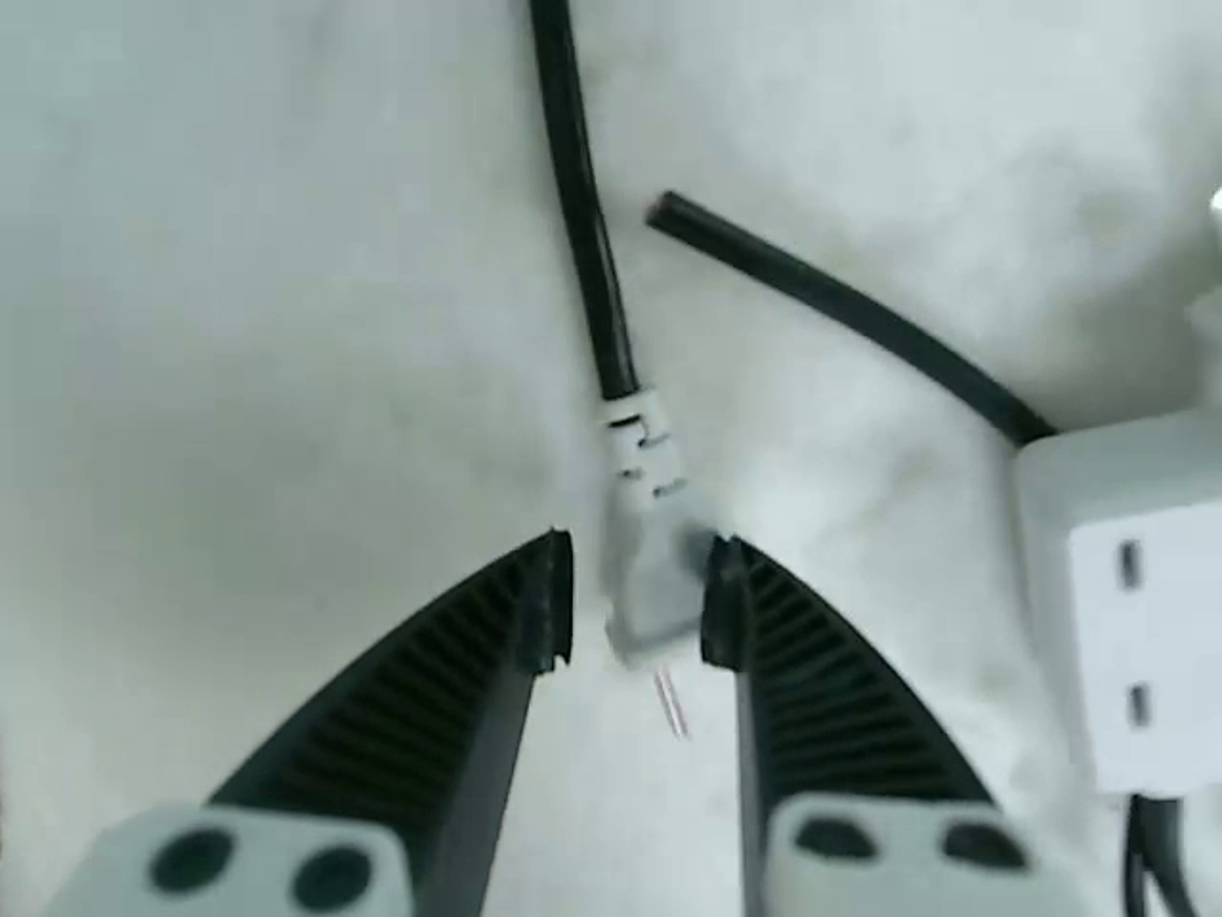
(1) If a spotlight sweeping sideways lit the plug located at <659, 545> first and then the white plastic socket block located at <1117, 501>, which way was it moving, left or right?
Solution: Right
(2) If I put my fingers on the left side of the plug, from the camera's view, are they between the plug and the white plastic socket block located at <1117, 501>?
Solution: No
